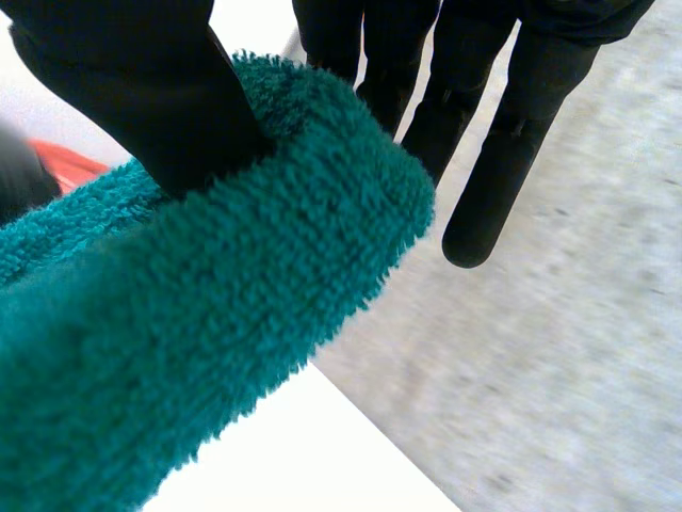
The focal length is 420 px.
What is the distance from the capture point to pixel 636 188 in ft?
1.748

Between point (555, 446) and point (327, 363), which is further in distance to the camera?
point (327, 363)

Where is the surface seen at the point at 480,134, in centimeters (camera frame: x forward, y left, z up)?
(65.9, -22.5, 18.5)

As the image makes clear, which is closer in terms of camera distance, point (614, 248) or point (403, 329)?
point (614, 248)

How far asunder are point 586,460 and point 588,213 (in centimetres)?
31.5

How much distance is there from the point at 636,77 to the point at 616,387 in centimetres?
40.4

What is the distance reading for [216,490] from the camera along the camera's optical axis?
0.390m

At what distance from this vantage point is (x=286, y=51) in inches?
35.23

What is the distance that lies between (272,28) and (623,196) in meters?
0.723

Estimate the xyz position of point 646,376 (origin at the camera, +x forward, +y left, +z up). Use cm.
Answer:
(50.1, -37.3, -14.9)

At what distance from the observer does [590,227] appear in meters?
0.555

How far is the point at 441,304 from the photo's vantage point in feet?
2.127

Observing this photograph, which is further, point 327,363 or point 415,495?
point 327,363

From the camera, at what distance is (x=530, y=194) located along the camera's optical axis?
601mm

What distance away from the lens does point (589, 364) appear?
53.3cm

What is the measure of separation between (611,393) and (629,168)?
0.288m

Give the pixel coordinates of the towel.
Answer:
(213, 340)

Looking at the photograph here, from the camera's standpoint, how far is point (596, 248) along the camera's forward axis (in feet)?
1.796
